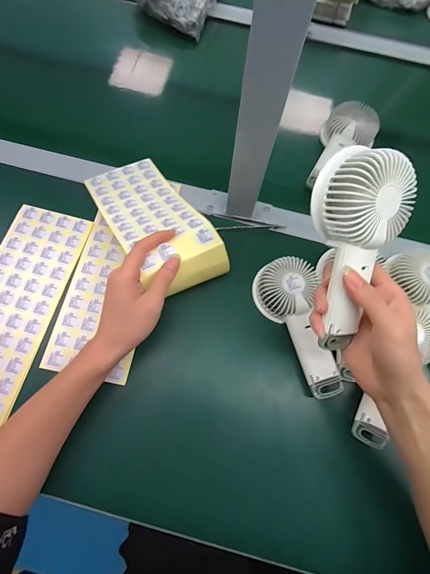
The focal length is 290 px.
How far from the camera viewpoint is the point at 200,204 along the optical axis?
45.5cm

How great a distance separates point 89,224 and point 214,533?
0.438m

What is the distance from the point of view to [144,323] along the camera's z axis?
1.077 feet

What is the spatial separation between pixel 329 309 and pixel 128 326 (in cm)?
20.7

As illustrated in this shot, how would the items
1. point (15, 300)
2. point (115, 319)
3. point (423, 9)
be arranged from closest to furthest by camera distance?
point (115, 319), point (15, 300), point (423, 9)

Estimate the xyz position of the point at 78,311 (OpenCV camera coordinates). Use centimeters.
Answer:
(-18.2, 3.2, 39.3)

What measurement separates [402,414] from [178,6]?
0.732 meters

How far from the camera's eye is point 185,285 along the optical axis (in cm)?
38.4

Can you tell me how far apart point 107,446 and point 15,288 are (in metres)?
0.240

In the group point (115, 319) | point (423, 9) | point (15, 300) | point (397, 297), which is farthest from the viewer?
point (423, 9)

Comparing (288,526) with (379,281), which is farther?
(288,526)

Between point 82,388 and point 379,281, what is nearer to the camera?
point 379,281

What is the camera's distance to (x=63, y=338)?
1.258 ft

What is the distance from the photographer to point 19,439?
0.298 m

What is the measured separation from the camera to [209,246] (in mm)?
363

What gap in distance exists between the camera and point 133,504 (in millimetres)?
353

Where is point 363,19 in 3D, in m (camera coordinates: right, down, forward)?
(0.320, -0.578, 0.634)

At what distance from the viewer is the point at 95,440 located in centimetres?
35.6

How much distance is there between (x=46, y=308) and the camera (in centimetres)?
39.4

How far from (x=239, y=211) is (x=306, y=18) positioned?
0.237m

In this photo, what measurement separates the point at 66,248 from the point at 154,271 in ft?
0.537

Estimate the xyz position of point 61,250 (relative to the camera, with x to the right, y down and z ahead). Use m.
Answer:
(-0.218, -0.052, 0.418)
